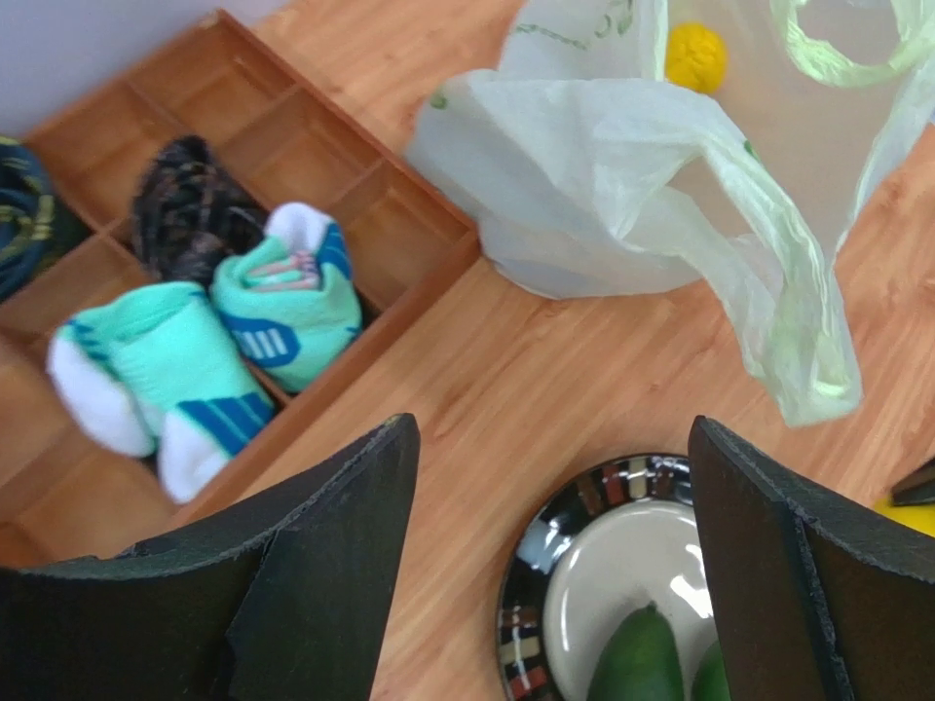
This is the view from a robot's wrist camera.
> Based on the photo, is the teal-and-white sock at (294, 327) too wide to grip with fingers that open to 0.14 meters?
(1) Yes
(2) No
2
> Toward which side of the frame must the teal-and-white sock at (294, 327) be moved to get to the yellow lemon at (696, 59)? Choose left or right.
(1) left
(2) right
2
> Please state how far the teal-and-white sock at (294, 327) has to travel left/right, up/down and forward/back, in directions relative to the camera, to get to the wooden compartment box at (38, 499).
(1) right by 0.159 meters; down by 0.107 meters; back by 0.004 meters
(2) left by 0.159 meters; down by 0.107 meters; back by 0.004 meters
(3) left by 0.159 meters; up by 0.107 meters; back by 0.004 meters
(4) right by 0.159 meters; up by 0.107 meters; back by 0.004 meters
2
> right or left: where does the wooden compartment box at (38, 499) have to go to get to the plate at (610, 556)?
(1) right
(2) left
1
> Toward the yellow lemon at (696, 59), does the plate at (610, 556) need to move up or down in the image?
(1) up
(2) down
1
